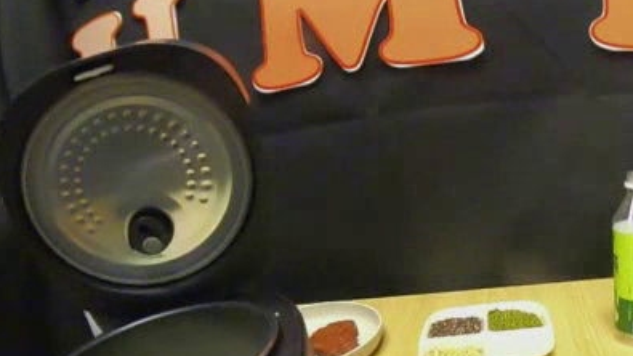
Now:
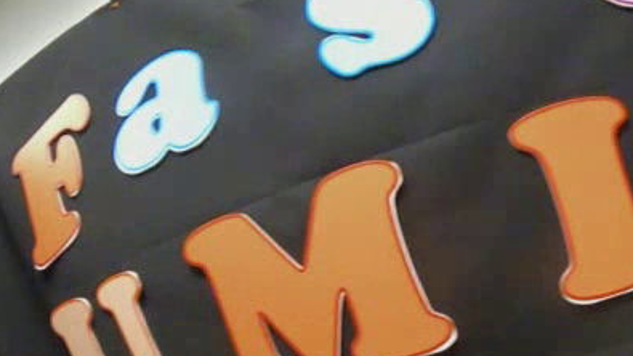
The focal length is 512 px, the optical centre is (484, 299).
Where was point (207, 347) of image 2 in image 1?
[235, 42]
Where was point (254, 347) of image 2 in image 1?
[283, 40]
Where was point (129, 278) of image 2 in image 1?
out of view
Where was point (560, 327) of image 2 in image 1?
[579, 66]
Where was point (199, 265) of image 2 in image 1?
out of view
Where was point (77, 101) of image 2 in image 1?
out of view
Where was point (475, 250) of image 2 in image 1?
out of view
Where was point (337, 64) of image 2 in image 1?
out of view
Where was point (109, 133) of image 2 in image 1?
out of view
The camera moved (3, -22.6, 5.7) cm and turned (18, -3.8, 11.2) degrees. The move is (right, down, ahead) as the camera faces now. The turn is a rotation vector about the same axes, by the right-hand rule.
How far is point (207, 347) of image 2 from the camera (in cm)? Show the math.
Same point in image 1: (235, 42)
Lens distortion: too large to triangulate
Depth by eye: about 74.0 cm
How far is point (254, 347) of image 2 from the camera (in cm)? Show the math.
Same point in image 1: (283, 40)
Lens distortion: too large to triangulate
Depth by eye: about 72.5 cm
